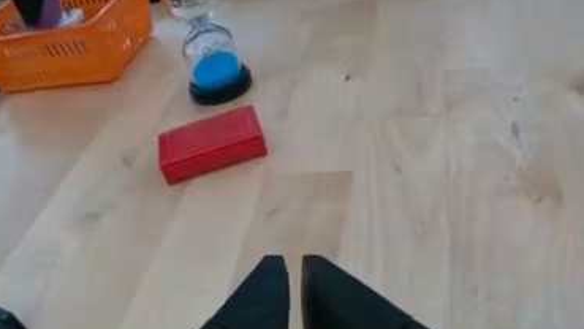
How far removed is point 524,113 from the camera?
0.281 meters

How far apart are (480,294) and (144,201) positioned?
181 mm

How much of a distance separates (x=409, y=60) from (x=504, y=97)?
0.233 ft

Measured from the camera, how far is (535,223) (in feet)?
0.737

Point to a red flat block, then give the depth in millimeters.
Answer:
(212,143), 293 millimeters

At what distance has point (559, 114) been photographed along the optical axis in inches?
10.78

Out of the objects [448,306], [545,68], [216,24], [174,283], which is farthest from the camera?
[216,24]

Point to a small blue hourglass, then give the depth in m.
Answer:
(212, 64), 0.347 m

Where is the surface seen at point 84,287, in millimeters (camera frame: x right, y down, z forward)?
(-104, 62, 246)

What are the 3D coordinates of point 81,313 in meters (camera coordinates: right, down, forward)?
(-0.101, 0.071, 0.233)

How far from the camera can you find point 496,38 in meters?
0.342

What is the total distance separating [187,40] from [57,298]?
18.3 centimetres

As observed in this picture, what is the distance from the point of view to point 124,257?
257 mm

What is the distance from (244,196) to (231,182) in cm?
1.6

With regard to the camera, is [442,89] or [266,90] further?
[266,90]

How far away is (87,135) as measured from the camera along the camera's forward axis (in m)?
0.360

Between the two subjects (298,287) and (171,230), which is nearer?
(298,287)

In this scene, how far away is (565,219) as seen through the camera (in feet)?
0.733

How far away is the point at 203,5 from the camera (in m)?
0.320
